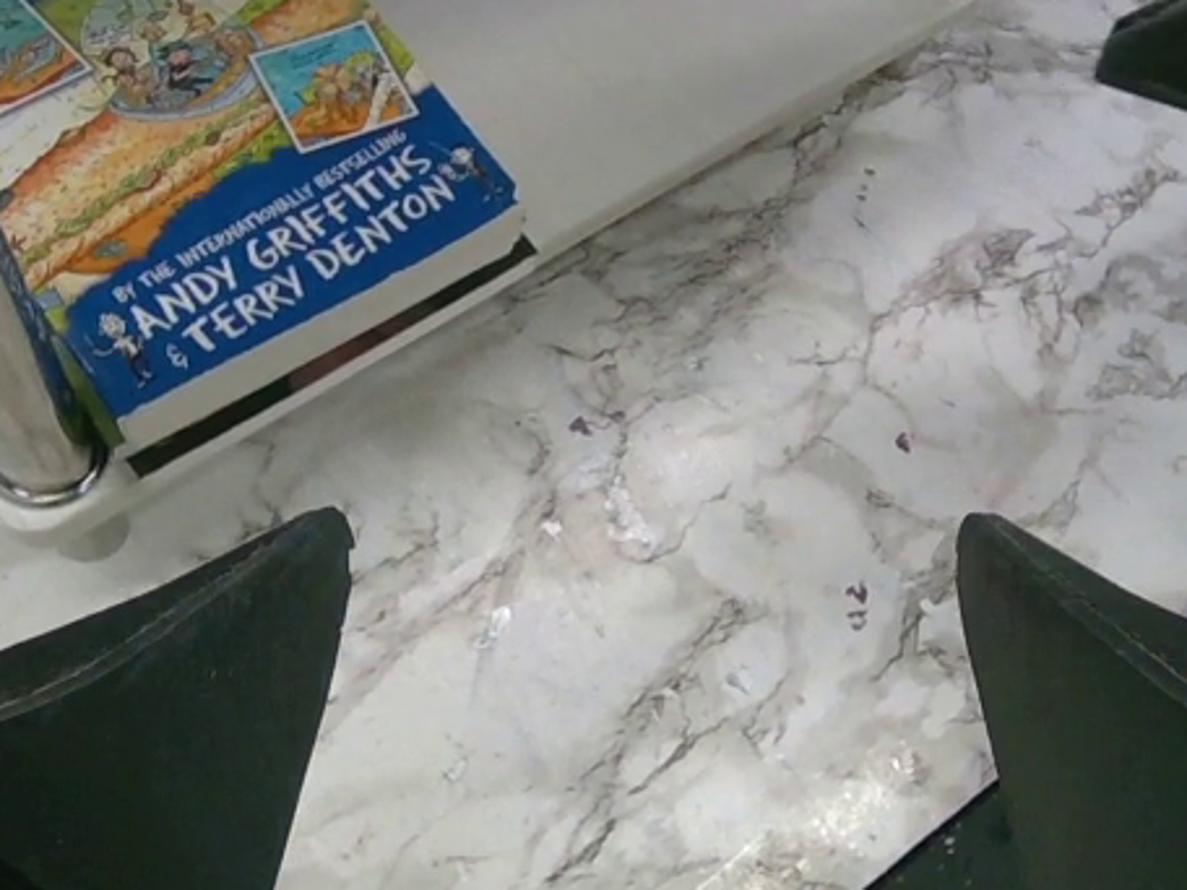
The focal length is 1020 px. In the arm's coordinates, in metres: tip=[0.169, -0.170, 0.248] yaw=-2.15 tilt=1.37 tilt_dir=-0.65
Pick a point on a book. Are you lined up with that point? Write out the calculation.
Book: pixel (230, 175)
Spot straight below the gripper: (450, 768)
Offset right in the image: about -0.092 m
Offset up in the image: about 0.142 m
Image right, in the arm's axes = (cos(yaw), sin(yaw)) = (cos(-2.15), sin(-2.15)) = (-0.547, -0.837)
Image up, in the arm's axes = (-sin(yaw), cos(yaw)) = (0.837, -0.547)
Move = offset right * image right + offset up * image up = -0.092 * (-0.547, -0.837) + 0.142 * (0.837, -0.547) = (0.169, -0.001) m
Goal = tip + move = (0.169, -0.170) + (0.169, -0.001) = (0.338, -0.171) m
Length of the move = sqrt(0.169^2 + (-0.001)^2) = 0.169 m
Lined up (within 0.02 m)? 0.169 >= 0.02, so no
